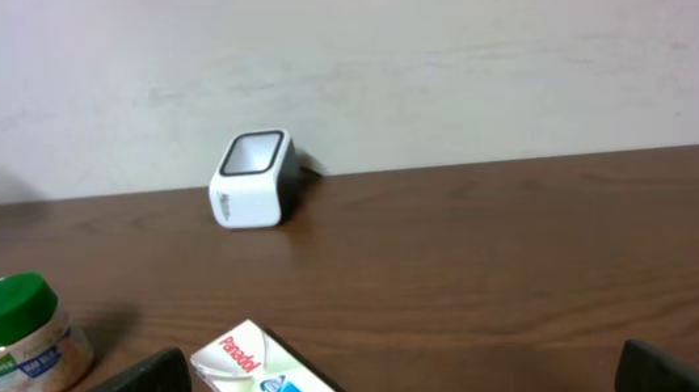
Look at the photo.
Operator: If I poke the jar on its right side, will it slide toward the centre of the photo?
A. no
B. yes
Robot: A.
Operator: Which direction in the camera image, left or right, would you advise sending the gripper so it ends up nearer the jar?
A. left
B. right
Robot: A.
